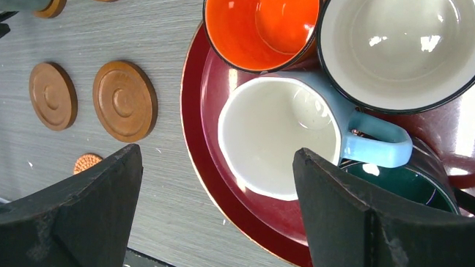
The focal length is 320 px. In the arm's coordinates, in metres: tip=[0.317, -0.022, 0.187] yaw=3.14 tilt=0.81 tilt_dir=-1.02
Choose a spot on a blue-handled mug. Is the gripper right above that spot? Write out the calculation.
Blue-handled mug: pixel (286, 114)
Going straight down, the gripper lands at: (303, 103)
Error right in the image ≈ -0.008 m
Error up in the image ≈ -0.005 m
Image right, in the arm's axes = (cos(yaw), sin(yaw)) = (cos(3.14), sin(3.14)) = (-1.000, 0.002)
Image up, in the arm's axes = (-sin(yaw), cos(yaw)) = (-0.002, -1.000)
Move = error right × image right + error up × image up = -0.008 × (-1.000, 0.002) + (-0.005) × (-0.002, -1.000) = (0.008, 0.005) m
Goal = tip + move = (0.317, -0.022) + (0.008, 0.005) = (0.325, -0.017) m
Distance to move = √(0.008² + 0.005²) = 0.009 m
Lined up (within 0.02 m)? 0.009 < 0.02, so yes
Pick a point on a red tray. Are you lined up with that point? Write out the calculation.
Red tray: pixel (472, 129)
Going straight down, the gripper lands at: (303, 103)
Error right in the image ≈ 0.127 m
Error up in the image ≈ -0.012 m
Image right, in the arm's axes = (cos(yaw), sin(yaw)) = (cos(3.14), sin(3.14)) = (-1.000, 0.002)
Image up, in the arm's axes = (-sin(yaw), cos(yaw)) = (-0.002, -1.000)
Move = error right × image right + error up × image up = 0.127 × (-1.000, 0.002) + (-0.012) × (-0.002, -1.000) = (-0.127, 0.012) m
Goal = tip + move = (0.317, -0.022) + (-0.127, 0.012) = (0.190, -0.010) m
Distance to move = √((-0.127)² + 0.012²) = 0.128 m
Lined up (within 0.02 m)? 0.128 ≥ 0.02, so no
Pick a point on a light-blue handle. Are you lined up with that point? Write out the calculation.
Light-blue handle: pixel (388, 151)
Going straight down, the gripper lands at: (303, 103)
Error right in the image ≈ 0.071 m
Error up in the image ≈ -0.010 m
Image right, in the arm's axes = (cos(yaw), sin(yaw)) = (cos(3.14), sin(3.14)) = (-1.000, 0.002)
Image up, in the arm's axes = (-sin(yaw), cos(yaw)) = (-0.002, -1.000)
Move = error right × image right + error up × image up = 0.071 × (-1.000, 0.002) + (-0.010) × (-0.002, -1.000) = (-0.071, 0.010) m
Goal = tip + move = (0.317, -0.022) + (-0.071, 0.010) = (0.246, -0.012) m
Distance to move = √((-0.071)² + 0.010²) = 0.072 m
Lined up (within 0.02 m)? 0.072 ≥ 0.02, so no
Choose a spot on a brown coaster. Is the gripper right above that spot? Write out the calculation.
Brown coaster: pixel (124, 94)
Going straight down, the gripper lands at: (303, 103)
Error right in the image ≈ -0.240 m
Error up in the image ≈ -0.010 m (measured in the arm's xy plane; from this camera angle, the point appears above the landing spot)
Image right, in the arm's axes = (cos(yaw), sin(yaw)) = (cos(3.14), sin(3.14)) = (-1.000, 0.002)
Image up, in the arm's axes = (-sin(yaw), cos(yaw)) = (-0.002, -1.000)
Move = error right × image right + error up × image up = -0.240 × (-1.000, 0.002) + (-0.010) × (-0.002, -1.000) = (0.240, 0.010) m
Goal = tip + move = (0.317, -0.022) + (0.240, 0.010) = (0.557, -0.012) m
Distance to move = √(0.240² + 0.010²) = 0.240 m
Lined up (within 0.02 m)? 0.240 ≥ 0.02, so no
